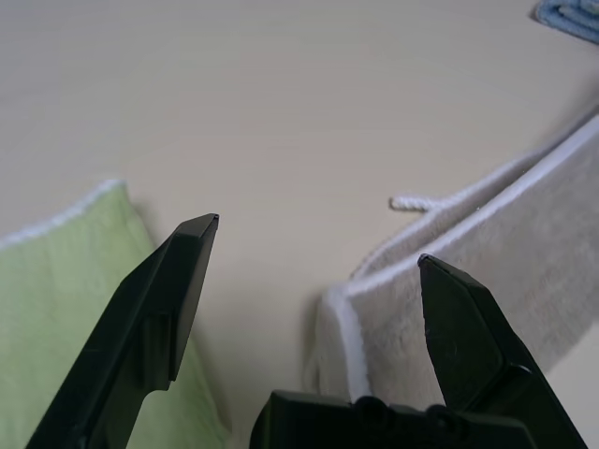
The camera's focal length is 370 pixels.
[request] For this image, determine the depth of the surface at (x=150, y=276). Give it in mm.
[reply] I'd say 86 millimeters.
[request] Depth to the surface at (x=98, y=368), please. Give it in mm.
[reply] Depth: 64 millimeters.
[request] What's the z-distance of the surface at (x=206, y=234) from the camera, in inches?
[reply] I'd say 4.1 inches.
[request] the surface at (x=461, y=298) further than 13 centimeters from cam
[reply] no
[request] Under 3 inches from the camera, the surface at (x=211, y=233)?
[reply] no
